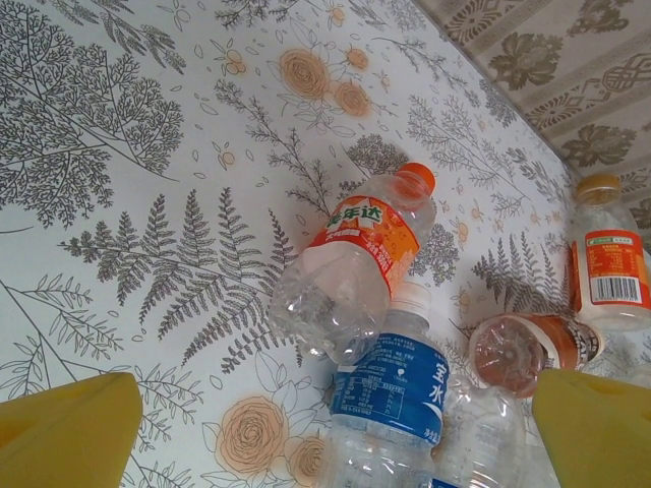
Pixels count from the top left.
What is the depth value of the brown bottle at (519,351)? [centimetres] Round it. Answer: 27 centimetres
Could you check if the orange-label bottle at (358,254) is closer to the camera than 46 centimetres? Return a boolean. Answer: True
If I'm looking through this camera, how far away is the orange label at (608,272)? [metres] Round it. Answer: 0.36 metres
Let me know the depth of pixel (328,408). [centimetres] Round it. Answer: 24 centimetres
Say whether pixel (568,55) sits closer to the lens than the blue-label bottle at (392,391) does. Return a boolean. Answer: False
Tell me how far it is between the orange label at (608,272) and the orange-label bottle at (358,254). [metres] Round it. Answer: 0.29 metres
